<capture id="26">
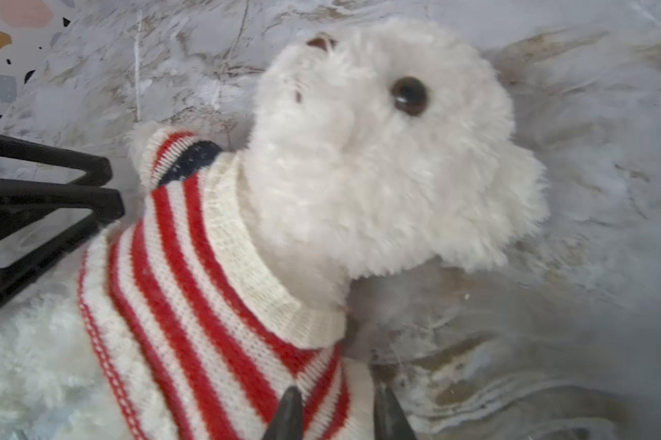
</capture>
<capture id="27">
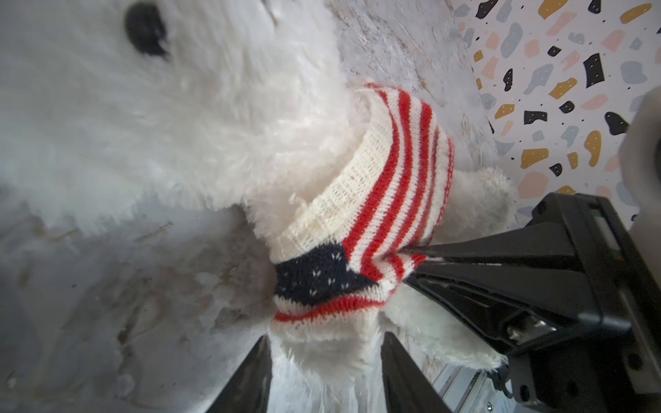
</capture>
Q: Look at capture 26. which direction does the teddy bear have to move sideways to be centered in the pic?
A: Right
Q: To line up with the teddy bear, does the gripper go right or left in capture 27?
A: Left
